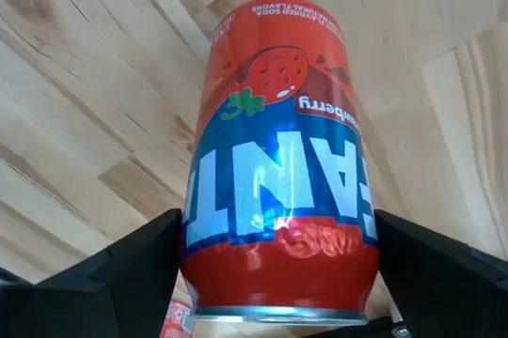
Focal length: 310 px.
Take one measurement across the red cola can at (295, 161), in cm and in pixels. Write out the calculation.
Actual size ~ 5.6 cm
Endpoints: (193, 158), (364, 164)
Size in the image = sqrt((364 - 193)**2 + (164 - 158)**2) = 171 px
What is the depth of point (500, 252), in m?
0.263
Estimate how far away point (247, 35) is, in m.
0.108
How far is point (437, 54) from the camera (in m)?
0.162
